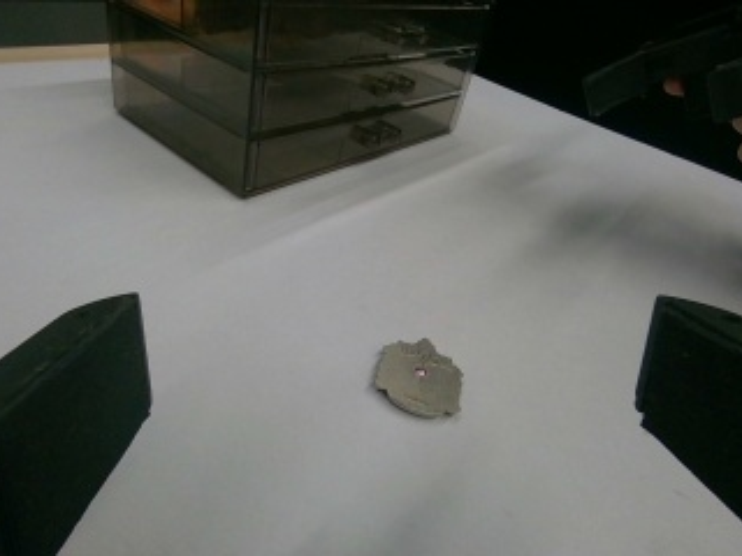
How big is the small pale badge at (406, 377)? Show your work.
Actual size ≈ 3.5 cm
Endpoints: (376, 377), (460, 377)
Size in the image = 460 − 376 = 84 px
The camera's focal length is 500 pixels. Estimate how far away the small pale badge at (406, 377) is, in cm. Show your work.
Distance from the camera = focal length × actual size / size in the image = 500 × 3.5 / 84 = 20.8 cm
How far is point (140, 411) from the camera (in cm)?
8.2
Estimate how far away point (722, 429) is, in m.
0.07
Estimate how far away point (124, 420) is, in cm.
7.7
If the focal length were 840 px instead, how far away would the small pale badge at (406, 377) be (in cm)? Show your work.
Distance from the camera = focal length × actual size / size in the image = 840 × 3.5 / 84 = 35.0 cm
